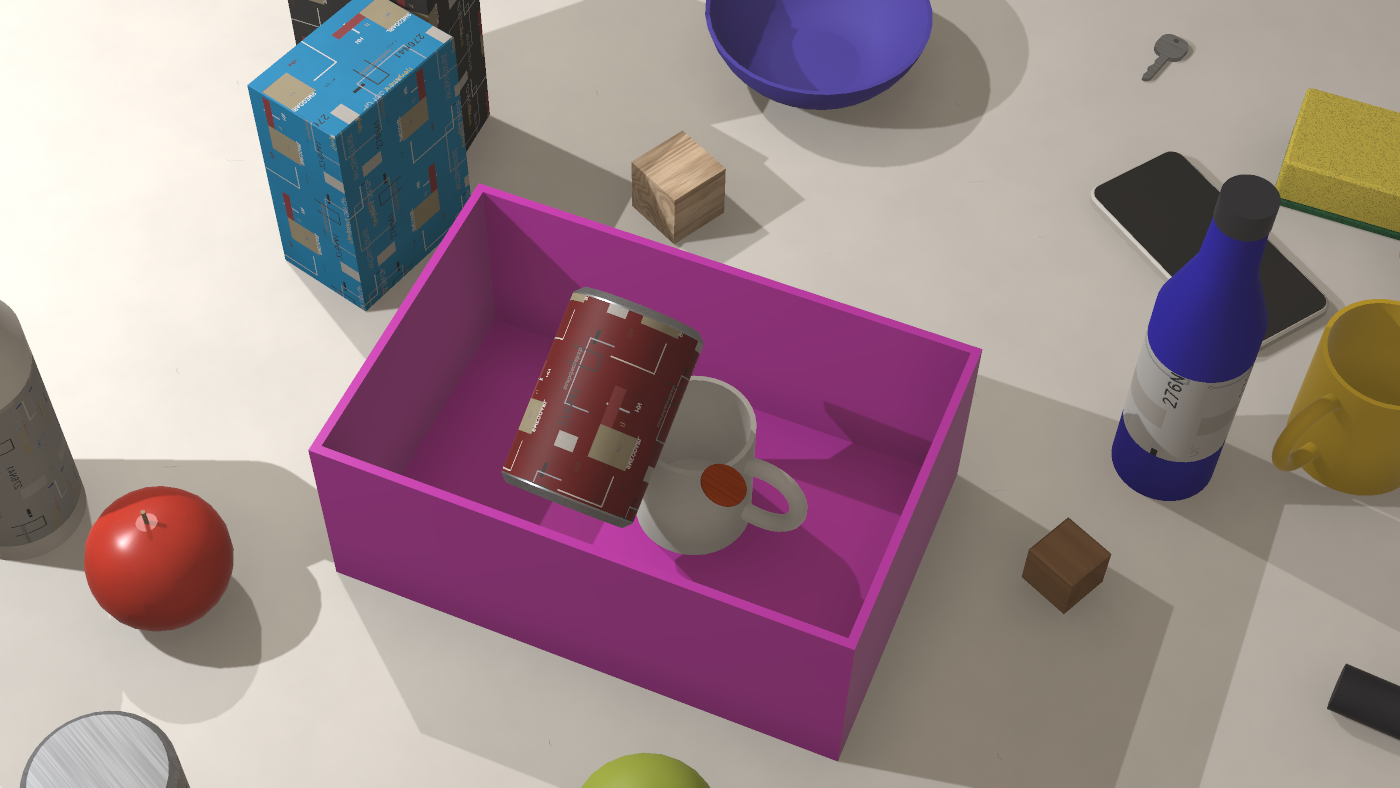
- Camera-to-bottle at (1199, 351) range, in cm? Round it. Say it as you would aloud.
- One hundred thirteen centimetres.
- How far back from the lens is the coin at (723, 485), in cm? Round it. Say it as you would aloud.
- One hundred fourteen centimetres.
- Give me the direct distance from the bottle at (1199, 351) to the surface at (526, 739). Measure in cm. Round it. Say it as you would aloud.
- Forty-one centimetres.
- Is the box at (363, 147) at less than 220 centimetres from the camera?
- Yep.
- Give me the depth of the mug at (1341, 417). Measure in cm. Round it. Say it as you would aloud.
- One hundred twenty centimetres.
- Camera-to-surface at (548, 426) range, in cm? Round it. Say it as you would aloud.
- One hundred ten centimetres.
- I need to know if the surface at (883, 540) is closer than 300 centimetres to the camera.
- Yep.
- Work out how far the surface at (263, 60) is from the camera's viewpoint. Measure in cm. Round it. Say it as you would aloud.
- One hundred forty-four centimetres.
